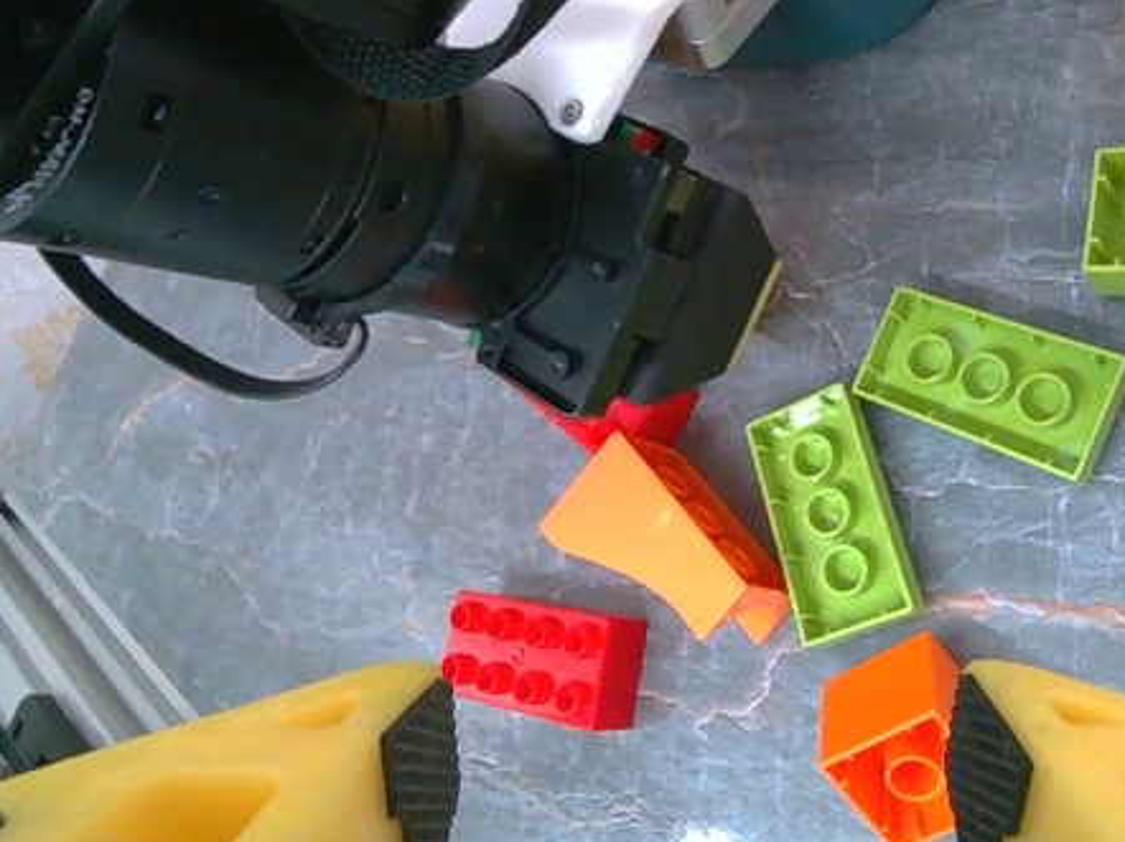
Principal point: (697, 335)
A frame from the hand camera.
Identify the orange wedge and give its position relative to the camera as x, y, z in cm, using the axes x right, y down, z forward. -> -0.9, 5.4, 26.6
